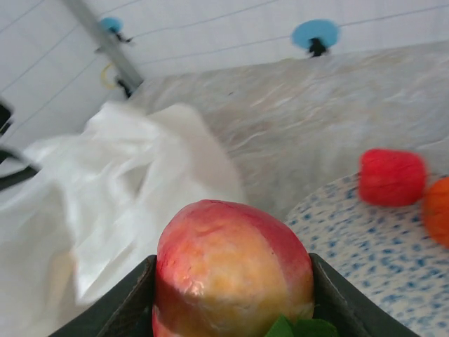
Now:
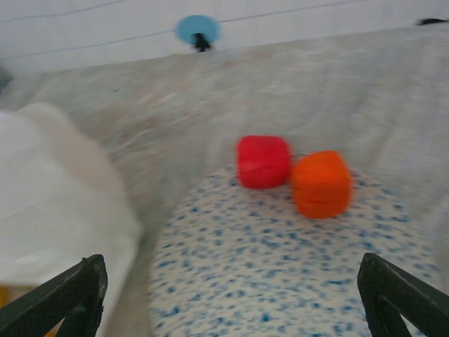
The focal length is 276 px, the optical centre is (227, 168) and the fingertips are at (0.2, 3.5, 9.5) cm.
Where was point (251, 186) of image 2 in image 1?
[373, 201]
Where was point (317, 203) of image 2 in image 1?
out of view
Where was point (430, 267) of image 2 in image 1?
out of view
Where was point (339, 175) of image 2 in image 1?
out of view
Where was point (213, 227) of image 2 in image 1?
[326, 237]
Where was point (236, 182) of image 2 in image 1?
[353, 194]
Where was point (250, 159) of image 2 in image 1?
[377, 173]
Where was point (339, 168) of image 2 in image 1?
out of view
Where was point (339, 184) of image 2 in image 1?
out of view
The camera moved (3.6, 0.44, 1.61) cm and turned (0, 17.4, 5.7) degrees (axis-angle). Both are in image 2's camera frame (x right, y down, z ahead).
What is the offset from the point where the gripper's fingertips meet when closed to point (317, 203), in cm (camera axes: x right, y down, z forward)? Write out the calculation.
Match in image 1: out of view, so can't triangulate
Estimated depth ≈ 23.9 cm
Right of the camera = (x - centre x) * depth / focal length = (317 - 227) * 23.9 / 276 = 7.8 cm
Down from the camera = (y - centre y) * depth / focal length = (203 - 168) * 23.9 / 276 = 3.0 cm
From the fingertips = (right, down, depth) - fingertips = (7.8, 3.0, 23.9) - (0.2, 3.5, 9.5) = (7.6, -0.5, 14.4) cm
Would the fingertips close on that exact spot? no
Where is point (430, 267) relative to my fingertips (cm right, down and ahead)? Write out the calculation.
Match in image 1: out of view, so can't triangulate
Estimated depth ≈ 21.8 cm
Right of the camera ≈ 16.3 cm
Down from the camera ≈ 7.9 cm
From the fingertips = (right, down, depth) - fingertips = (16.3, 7.9, 21.8) - (0.2, 3.5, 9.5) = (16.1, 4.4, 12.3) cm
Would the fingertips close on that exact spot? no
